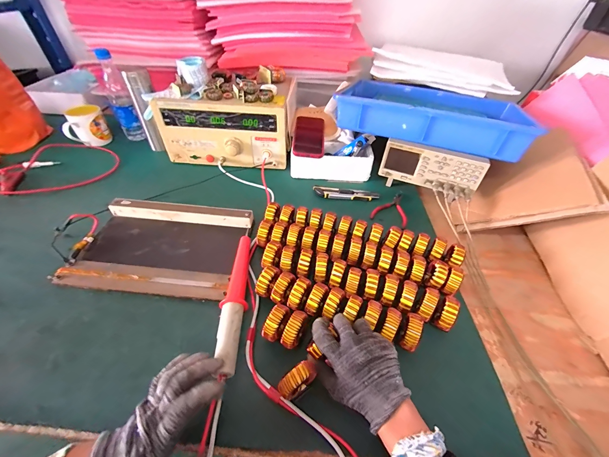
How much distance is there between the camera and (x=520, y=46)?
0.954 metres

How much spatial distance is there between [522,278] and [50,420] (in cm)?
76.1

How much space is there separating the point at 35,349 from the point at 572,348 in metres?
0.802

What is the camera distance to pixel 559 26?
34.58 inches

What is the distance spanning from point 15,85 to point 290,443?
1.026 m

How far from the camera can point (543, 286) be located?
0.488m

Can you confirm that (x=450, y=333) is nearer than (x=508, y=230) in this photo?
Yes

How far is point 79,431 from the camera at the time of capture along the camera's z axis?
0.314 meters

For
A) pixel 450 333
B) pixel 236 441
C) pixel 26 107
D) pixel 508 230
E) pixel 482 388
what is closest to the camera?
pixel 236 441

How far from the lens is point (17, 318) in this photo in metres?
0.395

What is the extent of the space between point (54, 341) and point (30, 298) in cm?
10.2

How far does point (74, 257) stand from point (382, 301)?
0.542 metres

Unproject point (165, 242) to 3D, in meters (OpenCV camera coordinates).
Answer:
(-0.273, 0.028, 0.514)

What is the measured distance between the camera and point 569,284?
0.473 metres

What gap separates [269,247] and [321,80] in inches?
24.39

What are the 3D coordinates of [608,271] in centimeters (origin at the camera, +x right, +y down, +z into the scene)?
(50.7, 7.1, 43.8)

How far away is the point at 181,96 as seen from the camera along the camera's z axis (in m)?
0.615

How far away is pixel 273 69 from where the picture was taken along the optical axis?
0.696m

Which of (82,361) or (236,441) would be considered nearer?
(236,441)

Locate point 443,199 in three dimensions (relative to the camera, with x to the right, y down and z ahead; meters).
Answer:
(0.297, -0.063, 0.562)

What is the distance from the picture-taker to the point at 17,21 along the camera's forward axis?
844 mm

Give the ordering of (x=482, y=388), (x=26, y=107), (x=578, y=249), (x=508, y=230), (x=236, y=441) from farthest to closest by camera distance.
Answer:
(x=26, y=107)
(x=508, y=230)
(x=578, y=249)
(x=482, y=388)
(x=236, y=441)

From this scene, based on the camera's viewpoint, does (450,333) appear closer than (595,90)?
Yes
